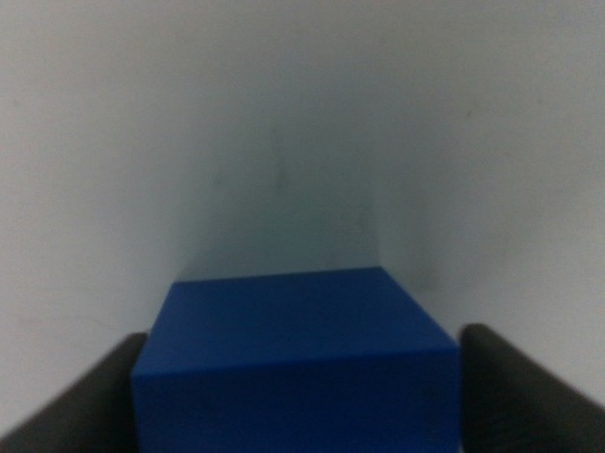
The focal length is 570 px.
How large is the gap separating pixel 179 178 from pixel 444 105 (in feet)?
0.224

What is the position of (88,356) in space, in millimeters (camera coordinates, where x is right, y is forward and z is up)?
(-55, 145, -33)

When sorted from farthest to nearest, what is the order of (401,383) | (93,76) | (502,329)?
(502,329) → (93,76) → (401,383)

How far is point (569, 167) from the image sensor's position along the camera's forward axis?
0.489ft

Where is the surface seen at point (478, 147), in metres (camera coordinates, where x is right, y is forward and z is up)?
(0.045, 0.146, 0.020)

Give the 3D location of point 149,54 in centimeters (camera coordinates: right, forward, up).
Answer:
(-3.6, 13.5, 4.1)

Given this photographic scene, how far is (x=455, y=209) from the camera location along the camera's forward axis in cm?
14.8

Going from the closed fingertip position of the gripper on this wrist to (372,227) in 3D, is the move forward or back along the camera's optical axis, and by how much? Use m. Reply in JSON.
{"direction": "forward", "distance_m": 0.028}

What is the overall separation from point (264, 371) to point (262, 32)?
82 mm

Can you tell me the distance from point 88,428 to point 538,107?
126mm

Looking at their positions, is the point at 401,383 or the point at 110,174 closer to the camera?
the point at 401,383

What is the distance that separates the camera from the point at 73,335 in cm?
14.4

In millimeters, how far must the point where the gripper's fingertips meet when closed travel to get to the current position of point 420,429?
28

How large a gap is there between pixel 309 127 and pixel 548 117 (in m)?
0.061

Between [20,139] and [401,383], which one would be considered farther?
[20,139]

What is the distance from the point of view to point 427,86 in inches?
5.60

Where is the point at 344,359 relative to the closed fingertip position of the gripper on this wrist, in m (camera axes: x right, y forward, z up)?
(0.005, -0.023, 0.007)

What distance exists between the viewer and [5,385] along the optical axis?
0.145m

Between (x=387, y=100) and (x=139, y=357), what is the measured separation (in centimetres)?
8.5

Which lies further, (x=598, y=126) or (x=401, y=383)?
(x=598, y=126)

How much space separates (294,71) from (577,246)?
88 millimetres

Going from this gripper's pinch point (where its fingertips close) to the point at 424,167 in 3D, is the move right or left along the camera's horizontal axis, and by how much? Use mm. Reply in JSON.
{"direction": "right", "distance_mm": 29}

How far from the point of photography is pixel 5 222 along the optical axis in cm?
13.8

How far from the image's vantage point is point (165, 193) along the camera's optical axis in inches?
5.52

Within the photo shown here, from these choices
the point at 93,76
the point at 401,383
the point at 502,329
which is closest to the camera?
the point at 401,383

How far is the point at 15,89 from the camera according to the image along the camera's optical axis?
13.3cm

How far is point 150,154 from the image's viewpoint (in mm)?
138
